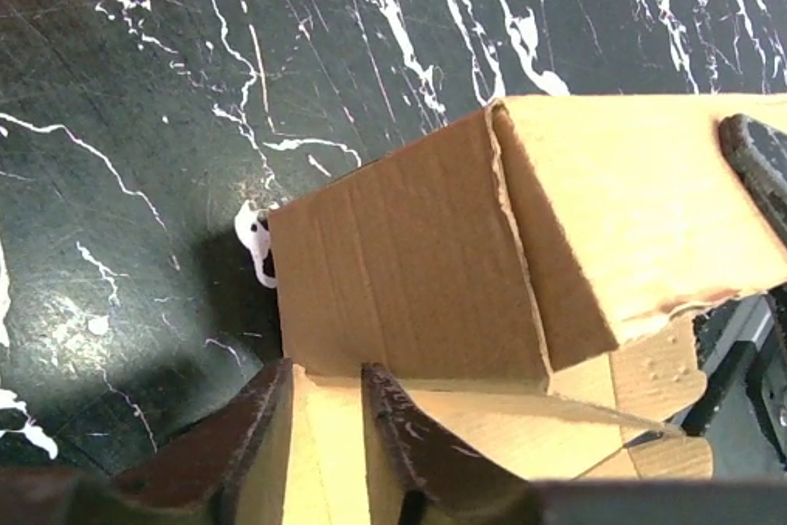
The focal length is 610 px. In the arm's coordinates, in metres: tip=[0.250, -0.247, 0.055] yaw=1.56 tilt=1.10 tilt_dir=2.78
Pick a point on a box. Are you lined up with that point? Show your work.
Box: pixel (524, 262)
Going straight down, the gripper lands at: (241, 377)
Offset right in the image ≈ 0.007 m
Offset up in the image ≈ 0.021 m
Image right, in the arm's axes = (cos(yaw), sin(yaw)) = (cos(1.56), sin(1.56)) = (0.011, 1.000)
Image up, in the arm's axes = (-sin(yaw), cos(yaw)) = (-1.000, 0.011)
Move = offset right × image right + offset up × image up = 0.007 × (0.011, 1.000) + 0.021 × (-1.000, 0.011) = (-0.021, 0.007) m
New position = tip + move = (0.250, -0.247) + (-0.021, 0.007) = (0.229, -0.240) m
Length of the move = √((-0.021)² + 0.007²) = 0.022 m
Lined up (within 0.02 m)? 0.022 ≥ 0.02, so no
